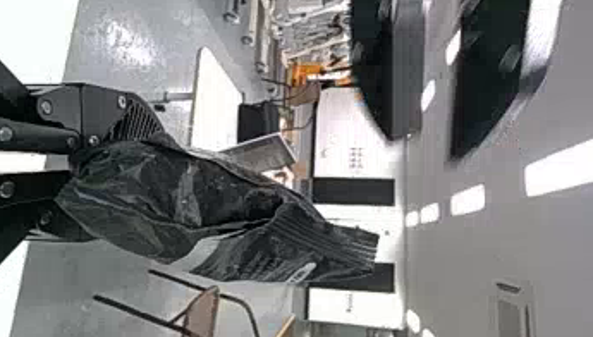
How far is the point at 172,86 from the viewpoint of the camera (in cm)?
234.8

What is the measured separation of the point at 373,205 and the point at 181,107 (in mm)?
7236

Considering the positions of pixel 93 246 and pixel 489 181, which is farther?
pixel 489 181

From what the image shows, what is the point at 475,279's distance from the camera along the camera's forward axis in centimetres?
475.0

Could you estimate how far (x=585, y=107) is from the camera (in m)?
2.620

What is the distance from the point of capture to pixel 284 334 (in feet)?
23.925

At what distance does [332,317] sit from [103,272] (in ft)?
28.640

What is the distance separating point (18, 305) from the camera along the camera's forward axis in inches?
49.97

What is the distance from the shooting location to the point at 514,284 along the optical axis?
3644 millimetres

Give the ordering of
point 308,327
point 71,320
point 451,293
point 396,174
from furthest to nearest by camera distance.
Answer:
point 308,327 > point 396,174 > point 451,293 > point 71,320

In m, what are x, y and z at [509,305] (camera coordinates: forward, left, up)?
(3.680, -2.055, -1.320)

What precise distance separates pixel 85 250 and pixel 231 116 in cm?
90.7

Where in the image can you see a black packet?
[198,202]

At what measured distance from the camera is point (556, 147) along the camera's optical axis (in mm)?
2990

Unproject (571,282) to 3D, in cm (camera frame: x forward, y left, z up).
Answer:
(276.2, -198.4, -82.6)

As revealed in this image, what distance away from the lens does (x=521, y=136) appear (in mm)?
3565

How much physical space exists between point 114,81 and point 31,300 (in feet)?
3.318

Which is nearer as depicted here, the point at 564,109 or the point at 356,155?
the point at 564,109
